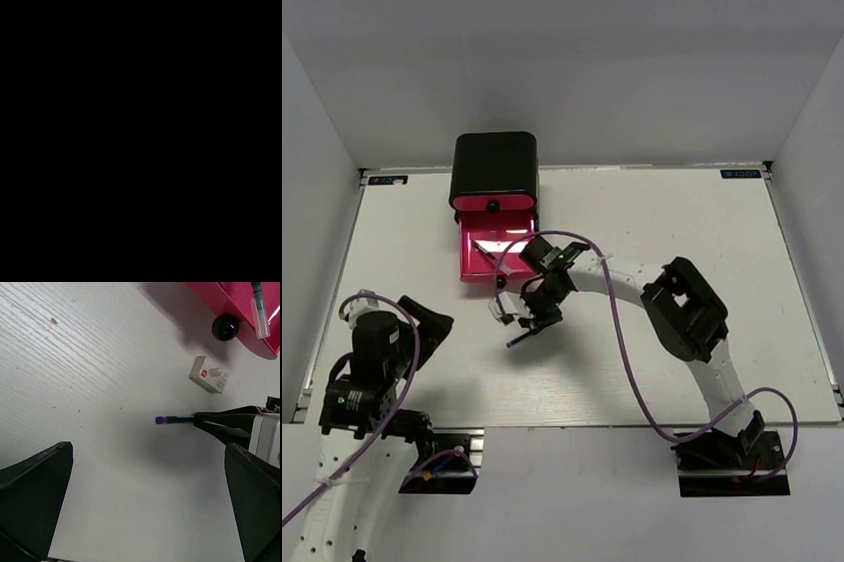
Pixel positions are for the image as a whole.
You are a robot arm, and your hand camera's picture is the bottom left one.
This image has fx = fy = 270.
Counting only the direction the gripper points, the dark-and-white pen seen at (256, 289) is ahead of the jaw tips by 21 cm.
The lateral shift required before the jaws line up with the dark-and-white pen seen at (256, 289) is 11 cm right.
